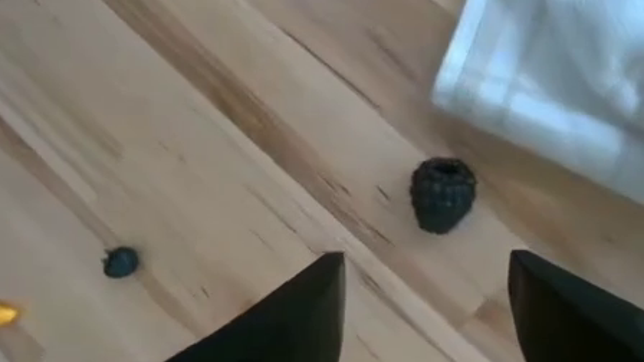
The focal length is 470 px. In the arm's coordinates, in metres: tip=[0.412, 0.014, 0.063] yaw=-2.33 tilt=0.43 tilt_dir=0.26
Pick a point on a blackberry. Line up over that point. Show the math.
Blackberry: at (442, 177)
Where the gripper would land: (481, 218)
Offset right in the picture: about -0.010 m
Offset up in the picture: about 0.017 m
Picture right, in the arm's axes = (cos(yaw), sin(yaw)) = (cos(-2.33), sin(-2.33)) = (-0.688, -0.725)
Picture up, in the arm's axes = (-sin(yaw), cos(yaw)) = (0.725, -0.688)
Move = offset right * picture right + offset up * picture up = -0.010 * (-0.688, -0.725) + 0.017 * (0.725, -0.688) = (0.019, -0.004) m
Goal = tip + move = (0.412, 0.014) + (0.019, -0.004) = (0.431, 0.010) m
Distance to move = sqrt(0.019^2 + (-0.004)^2) = 0.019 m
Lined up before the move (within 0.02 m)? 0.019 < 0.02, so yes
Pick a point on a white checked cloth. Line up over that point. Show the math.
White checked cloth: at (643, 59)
Where the gripper would land: (481, 218)
Offset right in the picture: about 0.047 m
Offset up in the picture: about 0.053 m
Picture right, in the arm's axes = (cos(yaw), sin(yaw)) = (cos(-2.33), sin(-2.33)) = (-0.688, -0.725)
Picture up, in the arm's axes = (-sin(yaw), cos(yaw)) = (0.725, -0.688)
Move = offset right * picture right + offset up * picture up = 0.047 * (-0.688, -0.725) + 0.053 * (0.725, -0.688) = (0.006, -0.071) m
Goal = tip + move = (0.412, 0.014) + (0.006, -0.071) = (0.418, -0.057) m
Distance to move = sqrt(0.006^2 + (-0.071)^2) = 0.071 m
Lined up before the move (within 0.02 m)? 0.071 >= 0.02, so no
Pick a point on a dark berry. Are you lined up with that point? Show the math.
Dark berry: at (122, 262)
Where the gripper would land: (481, 218)
Offset right in the picture: about -0.162 m
Offset up in the picture: about -0.030 m
Picture right, in the arm's axes = (cos(yaw), sin(yaw)) = (cos(-2.33), sin(-2.33)) = (-0.688, -0.725)
Picture up, in the arm's axes = (-sin(yaw), cos(yaw)) = (0.725, -0.688)
Move = offset right * picture right + offset up * picture up = -0.162 * (-0.688, -0.725) + (-0.030) * (0.725, -0.688) = (0.090, 0.138) m
Goal = tip + move = (0.412, 0.014) + (0.090, 0.138) = (0.502, 0.152) m
Distance to move = sqrt(0.090^2 + 0.138^2) = 0.165 m
Lined up (within 0.02 m)? 0.165 >= 0.02, so no
